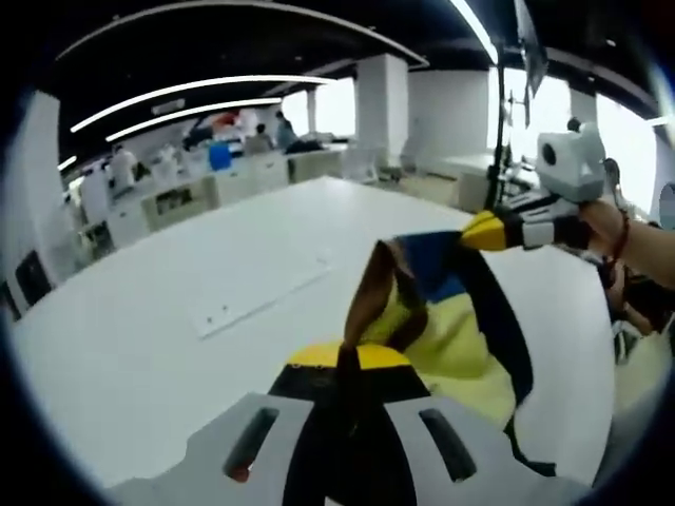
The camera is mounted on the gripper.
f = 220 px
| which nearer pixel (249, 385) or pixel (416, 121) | Pixel (249, 385). |
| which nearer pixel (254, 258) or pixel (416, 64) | Pixel (254, 258). |
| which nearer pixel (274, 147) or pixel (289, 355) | Pixel (289, 355). |
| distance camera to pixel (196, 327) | 10.5 in. |
